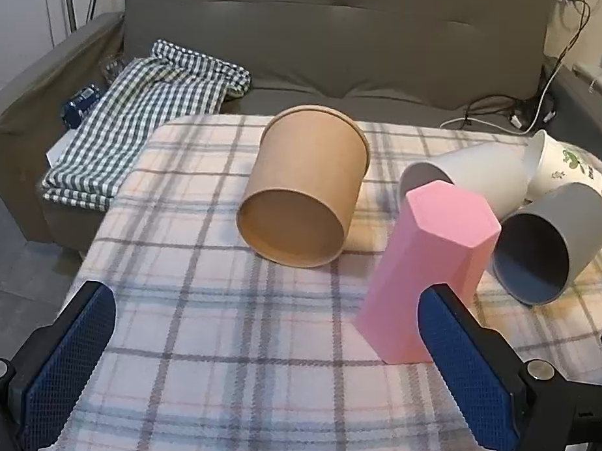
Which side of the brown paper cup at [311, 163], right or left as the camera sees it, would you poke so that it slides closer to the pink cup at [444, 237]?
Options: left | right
left

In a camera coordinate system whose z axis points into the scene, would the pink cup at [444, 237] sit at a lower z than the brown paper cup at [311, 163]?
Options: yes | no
yes

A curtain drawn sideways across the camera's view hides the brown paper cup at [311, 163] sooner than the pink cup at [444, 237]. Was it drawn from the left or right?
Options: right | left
left

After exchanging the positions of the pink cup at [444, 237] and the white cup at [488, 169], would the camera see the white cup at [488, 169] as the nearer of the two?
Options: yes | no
yes

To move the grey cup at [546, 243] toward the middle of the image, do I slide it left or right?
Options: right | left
left

